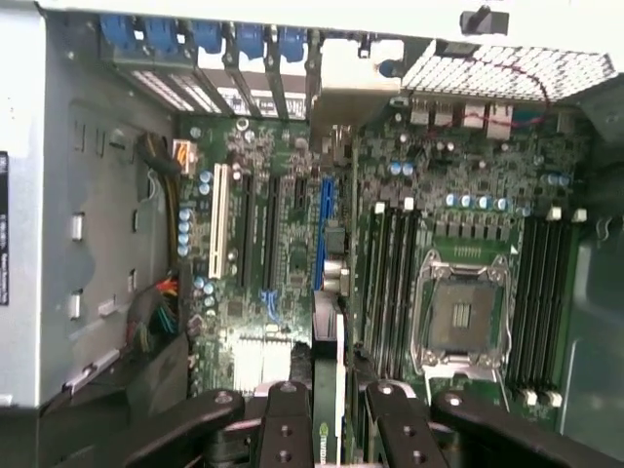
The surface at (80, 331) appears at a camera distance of 19.1 centimeters.
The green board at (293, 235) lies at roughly 30.4 centimeters from the camera.
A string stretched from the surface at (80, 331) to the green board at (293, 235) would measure 16.0 centimeters.
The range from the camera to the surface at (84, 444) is 18.3 centimeters.
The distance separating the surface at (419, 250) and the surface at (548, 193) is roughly 11.2 centimeters.
